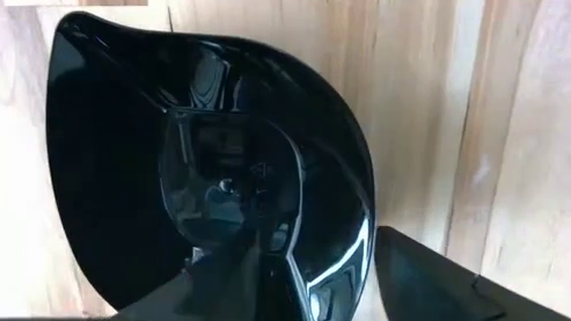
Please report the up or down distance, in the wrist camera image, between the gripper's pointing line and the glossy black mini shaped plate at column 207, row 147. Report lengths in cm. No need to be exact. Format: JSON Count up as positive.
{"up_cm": 3}
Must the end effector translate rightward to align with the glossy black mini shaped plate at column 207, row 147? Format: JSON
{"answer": false}
